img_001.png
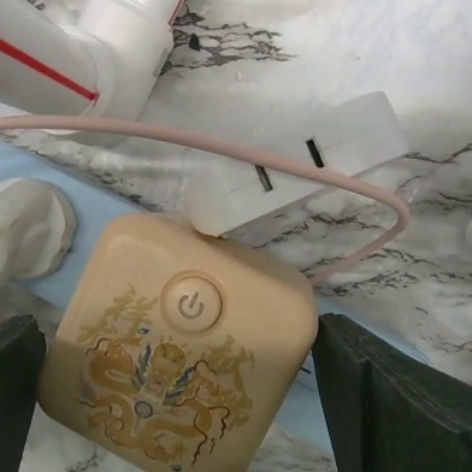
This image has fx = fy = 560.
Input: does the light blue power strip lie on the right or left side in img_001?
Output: Left
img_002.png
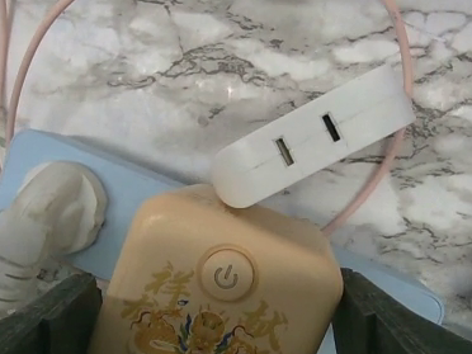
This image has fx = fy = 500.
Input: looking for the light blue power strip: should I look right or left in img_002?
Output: Left
